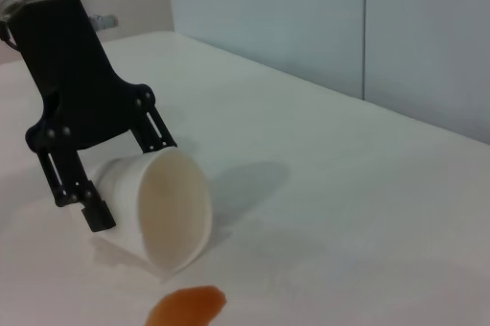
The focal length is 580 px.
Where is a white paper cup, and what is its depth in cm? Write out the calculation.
Position in the image: (154, 206)
Edges: (143, 155), (162, 275)
Apparent size = √((162 - 143)² + (275 - 155)²) = 121 px
True size ≈ 8.2 cm
Depth = focal length × true size / apparent size = 580 × 8.2 / 121 = 39.3 cm
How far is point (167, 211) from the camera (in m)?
0.382
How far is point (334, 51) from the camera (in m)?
0.645
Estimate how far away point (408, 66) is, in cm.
57.1
